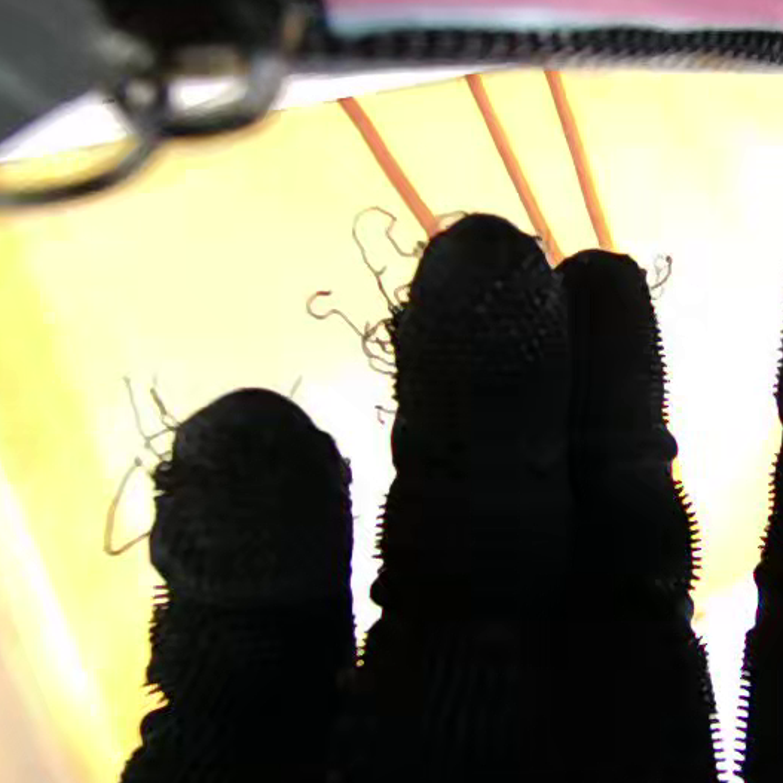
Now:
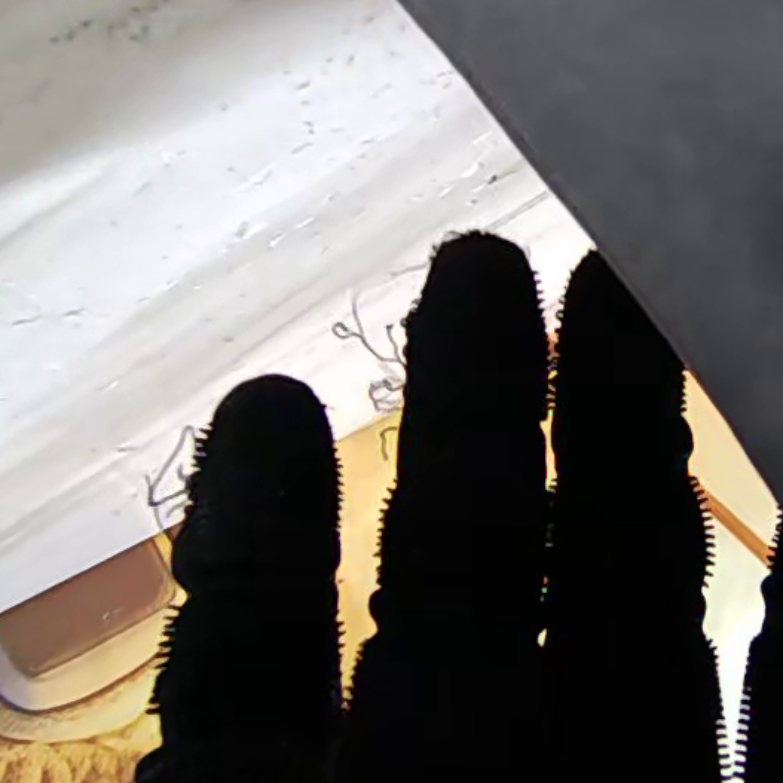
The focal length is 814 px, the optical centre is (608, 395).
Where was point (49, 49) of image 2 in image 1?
out of view
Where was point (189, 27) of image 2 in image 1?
out of view
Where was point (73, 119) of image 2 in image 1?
out of view
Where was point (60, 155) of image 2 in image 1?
out of view
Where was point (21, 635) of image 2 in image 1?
out of view
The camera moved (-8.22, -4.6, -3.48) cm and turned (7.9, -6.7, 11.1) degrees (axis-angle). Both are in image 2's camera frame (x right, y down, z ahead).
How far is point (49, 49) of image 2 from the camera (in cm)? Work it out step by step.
Match in image 1: out of view, so can't triangulate
Depth: about 12.4 cm
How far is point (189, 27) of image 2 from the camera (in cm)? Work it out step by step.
Match in image 1: out of view, so can't triangulate
Depth: about 13.6 cm
